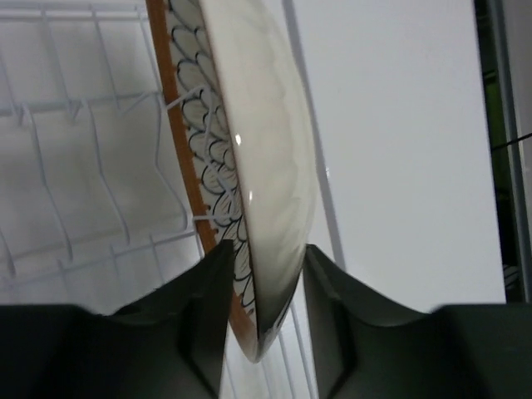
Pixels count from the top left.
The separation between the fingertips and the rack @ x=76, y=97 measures 0.189 metres.
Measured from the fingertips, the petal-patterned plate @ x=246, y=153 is 0.060 metres away.
